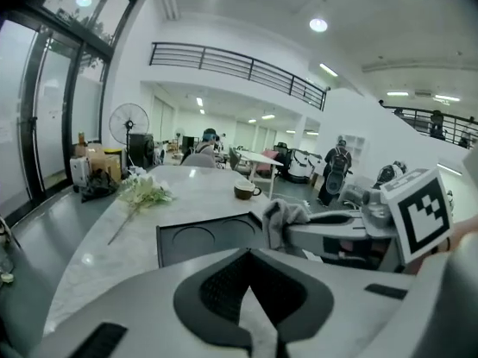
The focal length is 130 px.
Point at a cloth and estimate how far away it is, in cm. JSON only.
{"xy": [280, 213], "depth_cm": 16.1}
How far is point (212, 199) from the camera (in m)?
0.565
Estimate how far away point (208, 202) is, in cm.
53.5
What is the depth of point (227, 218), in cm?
33.9
